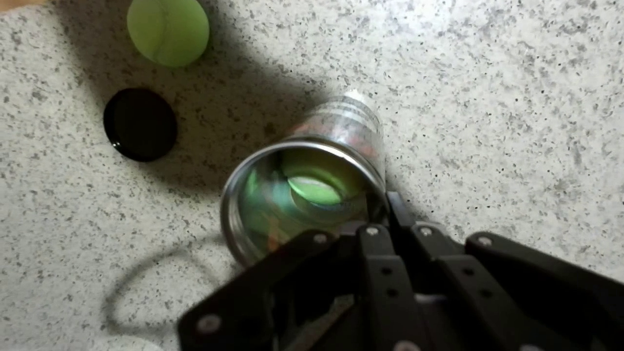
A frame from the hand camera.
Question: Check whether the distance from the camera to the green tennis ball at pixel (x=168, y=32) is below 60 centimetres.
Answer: Yep.

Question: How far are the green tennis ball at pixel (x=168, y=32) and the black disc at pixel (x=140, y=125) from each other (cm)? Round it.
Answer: 12 centimetres.

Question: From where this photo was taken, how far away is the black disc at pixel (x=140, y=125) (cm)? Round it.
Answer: 38 centimetres.

